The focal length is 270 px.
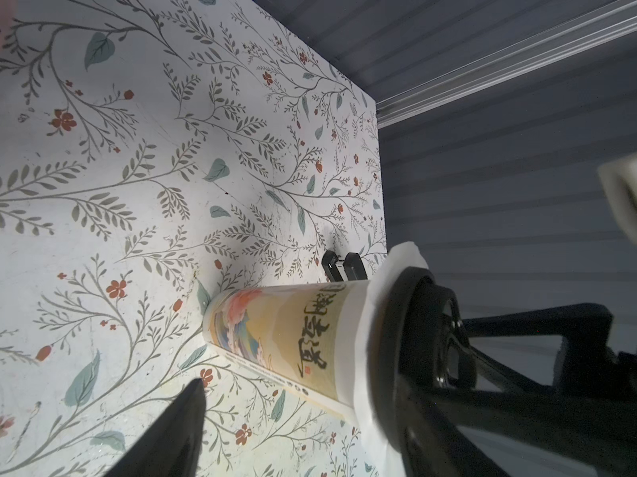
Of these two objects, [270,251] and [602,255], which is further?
[602,255]

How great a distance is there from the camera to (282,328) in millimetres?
166

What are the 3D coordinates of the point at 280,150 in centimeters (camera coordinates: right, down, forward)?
(-4.9, -10.4, 33.3)

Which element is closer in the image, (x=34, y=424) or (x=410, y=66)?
(x=34, y=424)

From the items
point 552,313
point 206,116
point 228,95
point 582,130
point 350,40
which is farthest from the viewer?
point 582,130

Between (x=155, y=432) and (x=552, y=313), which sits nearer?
(x=155, y=432)

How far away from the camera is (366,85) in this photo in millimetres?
526

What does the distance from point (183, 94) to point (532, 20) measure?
0.494 meters

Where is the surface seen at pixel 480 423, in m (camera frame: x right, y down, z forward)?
(0.064, 0.069, 0.112)

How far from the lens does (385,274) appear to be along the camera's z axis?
0.438 feet

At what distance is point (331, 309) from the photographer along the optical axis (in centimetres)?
15.0

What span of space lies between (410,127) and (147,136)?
52.2 centimetres

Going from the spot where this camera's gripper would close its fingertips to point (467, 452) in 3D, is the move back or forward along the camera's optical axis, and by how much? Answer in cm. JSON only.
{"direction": "back", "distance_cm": 2.9}

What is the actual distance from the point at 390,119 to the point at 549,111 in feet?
0.849

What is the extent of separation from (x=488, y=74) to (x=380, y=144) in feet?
0.706

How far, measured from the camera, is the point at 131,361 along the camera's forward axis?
0.617 feet

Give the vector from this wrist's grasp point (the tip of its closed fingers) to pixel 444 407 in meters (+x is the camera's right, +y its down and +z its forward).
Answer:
(0.058, 0.013, 0.018)

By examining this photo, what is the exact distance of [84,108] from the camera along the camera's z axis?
176 mm

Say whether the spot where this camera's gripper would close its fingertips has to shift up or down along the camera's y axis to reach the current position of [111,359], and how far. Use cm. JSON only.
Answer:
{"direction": "down", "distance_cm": 3.0}

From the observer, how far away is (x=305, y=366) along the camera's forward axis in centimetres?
15.0

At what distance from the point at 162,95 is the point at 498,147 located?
1.732 ft

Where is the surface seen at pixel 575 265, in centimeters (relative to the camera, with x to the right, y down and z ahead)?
(38.8, 3.9, 44.3)

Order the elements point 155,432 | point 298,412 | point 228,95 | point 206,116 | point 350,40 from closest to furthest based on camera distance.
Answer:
point 155,432 < point 206,116 < point 228,95 < point 298,412 < point 350,40

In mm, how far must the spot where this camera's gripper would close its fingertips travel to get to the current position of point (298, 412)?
269

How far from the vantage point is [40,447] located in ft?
0.483

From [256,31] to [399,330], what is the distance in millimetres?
349

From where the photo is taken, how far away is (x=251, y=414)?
26.8cm
